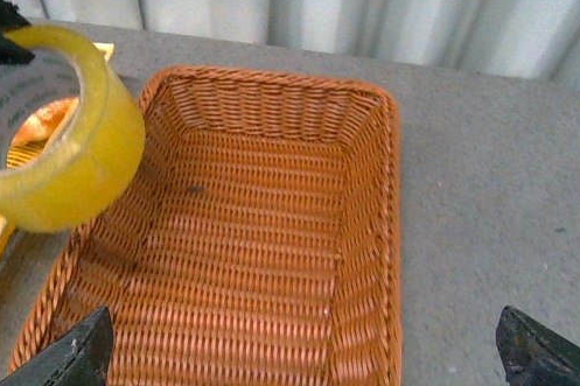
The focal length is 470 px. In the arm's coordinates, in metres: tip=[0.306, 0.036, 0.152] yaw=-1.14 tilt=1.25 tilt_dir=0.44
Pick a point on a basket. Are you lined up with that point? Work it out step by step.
Basket: at (243, 261)
Going straight down, the gripper lands: below the image
Offset right in the image: about -0.024 m
Offset up in the image: about 0.180 m
Image right, in the arm's axes = (cos(yaw), sin(yaw)) = (cos(-1.14), sin(-1.14)) = (0.418, -0.909)
Image up, in the arm's axes = (-sin(yaw), cos(yaw)) = (0.909, 0.418)
Move = offset right * image right + offset up * image up = -0.024 * (0.418, -0.909) + 0.180 * (0.909, 0.418) = (0.154, 0.097) m
Target = tip + move = (0.306, 0.036) + (0.154, 0.097) = (0.460, 0.133) m
Length of the move = sqrt(0.154^2 + 0.097^2) = 0.182 m
Lined up (within 0.02 m)? 0.182 >= 0.02, so no
